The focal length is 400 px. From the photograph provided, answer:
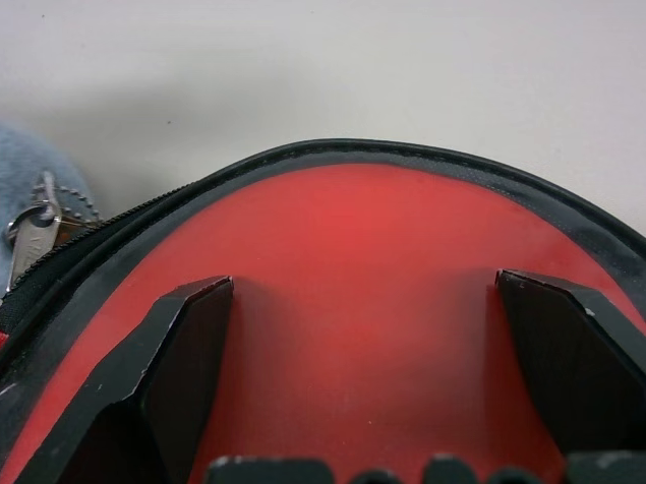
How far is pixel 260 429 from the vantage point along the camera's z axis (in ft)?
0.285

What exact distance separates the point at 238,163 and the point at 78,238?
0.055 metres

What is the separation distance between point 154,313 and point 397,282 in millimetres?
61

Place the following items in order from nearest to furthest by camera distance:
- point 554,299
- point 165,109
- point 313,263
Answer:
point 554,299 < point 313,263 < point 165,109

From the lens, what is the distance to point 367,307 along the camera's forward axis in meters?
0.102

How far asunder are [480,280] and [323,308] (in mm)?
42

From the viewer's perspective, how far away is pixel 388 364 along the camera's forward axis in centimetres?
9.4

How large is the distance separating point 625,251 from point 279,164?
107 mm

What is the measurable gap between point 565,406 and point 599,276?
48mm

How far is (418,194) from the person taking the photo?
0.407ft

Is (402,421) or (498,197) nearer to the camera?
(402,421)

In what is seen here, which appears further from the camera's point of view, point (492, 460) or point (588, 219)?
point (588, 219)

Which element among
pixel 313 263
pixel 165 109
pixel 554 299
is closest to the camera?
pixel 554 299

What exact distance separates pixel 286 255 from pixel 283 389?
36mm

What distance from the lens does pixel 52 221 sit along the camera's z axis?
129 mm

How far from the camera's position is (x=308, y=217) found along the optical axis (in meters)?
0.120

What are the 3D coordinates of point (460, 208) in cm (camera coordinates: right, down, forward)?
(4.1, -1.0, 12.0)

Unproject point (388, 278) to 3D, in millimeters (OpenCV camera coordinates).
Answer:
(17, 10, 107)

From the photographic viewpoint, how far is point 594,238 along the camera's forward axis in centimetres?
11.6

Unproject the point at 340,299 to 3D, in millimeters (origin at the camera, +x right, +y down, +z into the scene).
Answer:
(4, 15, 103)

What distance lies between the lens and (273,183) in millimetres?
130

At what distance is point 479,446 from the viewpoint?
84mm

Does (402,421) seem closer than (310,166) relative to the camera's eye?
Yes
